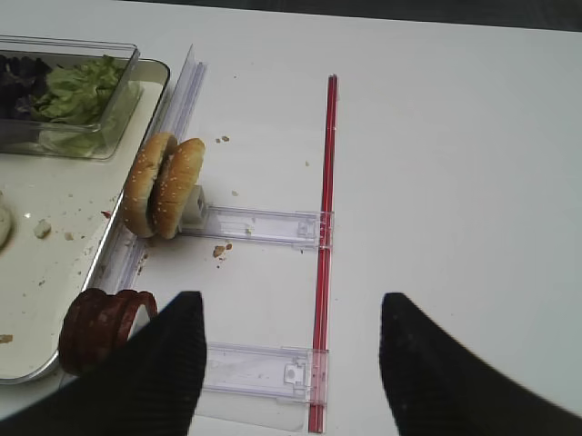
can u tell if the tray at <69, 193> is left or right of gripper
left
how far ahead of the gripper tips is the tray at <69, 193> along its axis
~11.7 inches
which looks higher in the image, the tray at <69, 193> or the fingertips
the tray at <69, 193>
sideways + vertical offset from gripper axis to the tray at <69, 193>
left 8.2 inches, down 2.8 inches
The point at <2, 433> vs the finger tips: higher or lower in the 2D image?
lower
